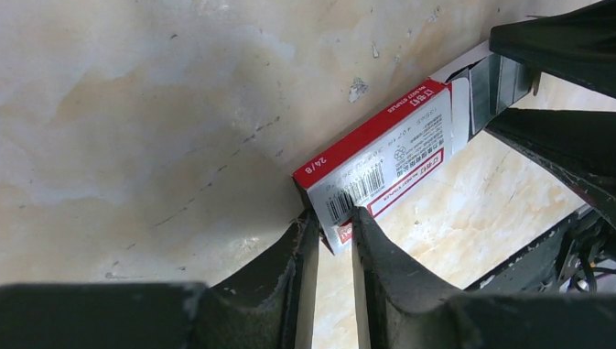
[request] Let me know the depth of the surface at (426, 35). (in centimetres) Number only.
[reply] 14.6
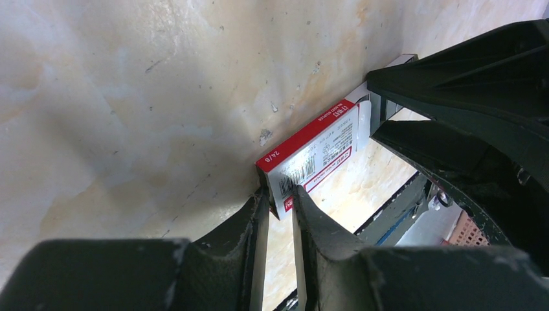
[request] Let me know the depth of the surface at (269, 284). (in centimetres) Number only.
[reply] 20.4
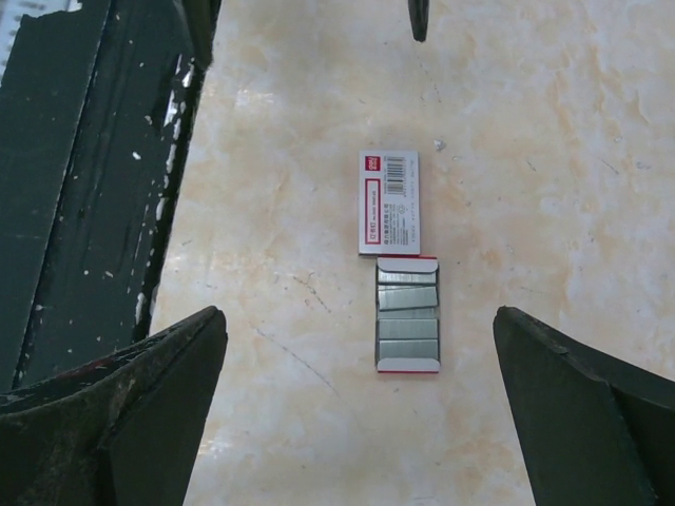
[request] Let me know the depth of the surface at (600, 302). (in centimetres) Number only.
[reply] 28.7
